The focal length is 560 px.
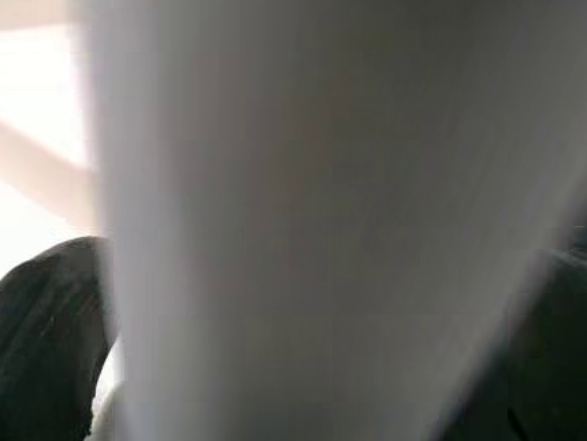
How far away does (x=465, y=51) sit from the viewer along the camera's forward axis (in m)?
0.05

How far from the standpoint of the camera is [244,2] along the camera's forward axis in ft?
0.15

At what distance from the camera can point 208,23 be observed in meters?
0.05

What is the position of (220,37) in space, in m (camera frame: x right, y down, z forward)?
(-0.007, -0.017, 0.050)

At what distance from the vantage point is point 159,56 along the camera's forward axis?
6.1 cm

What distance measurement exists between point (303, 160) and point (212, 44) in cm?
1.5

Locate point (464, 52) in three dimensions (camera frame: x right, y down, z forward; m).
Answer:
(0.016, -0.016, 0.054)

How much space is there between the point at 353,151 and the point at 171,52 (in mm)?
22

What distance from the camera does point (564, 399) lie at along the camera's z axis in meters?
0.08

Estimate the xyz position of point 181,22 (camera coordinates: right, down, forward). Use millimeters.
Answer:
(-12, -21, 57)

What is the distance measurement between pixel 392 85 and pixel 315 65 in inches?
0.46

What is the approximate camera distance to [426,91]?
5.8cm

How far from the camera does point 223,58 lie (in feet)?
0.16

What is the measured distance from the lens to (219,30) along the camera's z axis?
0.05m

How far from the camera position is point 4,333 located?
2.38 inches
